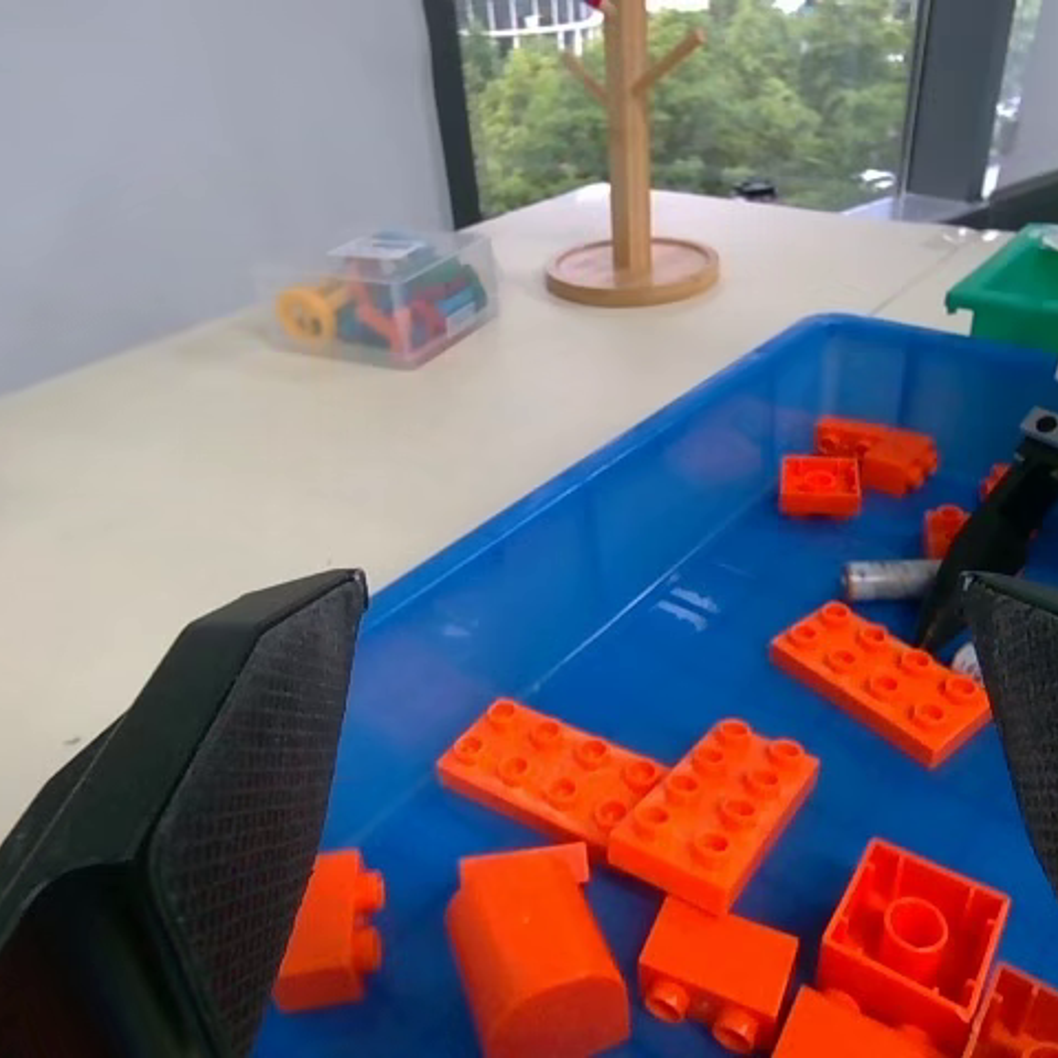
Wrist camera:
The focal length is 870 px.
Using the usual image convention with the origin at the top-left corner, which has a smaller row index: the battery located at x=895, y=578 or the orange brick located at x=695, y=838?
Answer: The battery
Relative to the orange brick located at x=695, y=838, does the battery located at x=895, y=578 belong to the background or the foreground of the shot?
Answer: The background
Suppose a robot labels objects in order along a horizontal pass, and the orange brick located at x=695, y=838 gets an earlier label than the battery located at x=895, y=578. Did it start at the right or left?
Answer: Left
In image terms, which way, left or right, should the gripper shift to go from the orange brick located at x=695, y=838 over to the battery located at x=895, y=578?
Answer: Right
